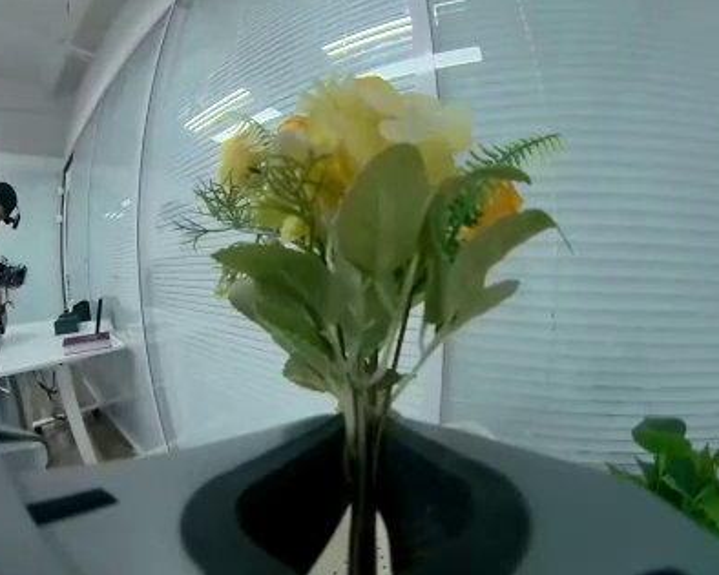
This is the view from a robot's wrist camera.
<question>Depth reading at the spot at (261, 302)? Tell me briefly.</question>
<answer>The distance between the lens and the spot at (261, 302) is 0.102 m.</answer>
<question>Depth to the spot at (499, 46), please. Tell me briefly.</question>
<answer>The z-distance from the camera to the spot at (499, 46) is 0.320 m.</answer>
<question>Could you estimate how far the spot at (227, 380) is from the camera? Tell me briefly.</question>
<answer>The spot at (227, 380) lies at roughly 0.700 m from the camera.</answer>
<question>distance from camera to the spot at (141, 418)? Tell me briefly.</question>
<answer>The distance between the lens and the spot at (141, 418) is 1.135 m.</answer>
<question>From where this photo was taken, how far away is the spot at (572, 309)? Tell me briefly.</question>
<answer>From the lens, the spot at (572, 309) is about 0.322 m away.</answer>
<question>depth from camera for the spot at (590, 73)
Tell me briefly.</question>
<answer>The spot at (590, 73) lies at roughly 0.263 m from the camera.</answer>
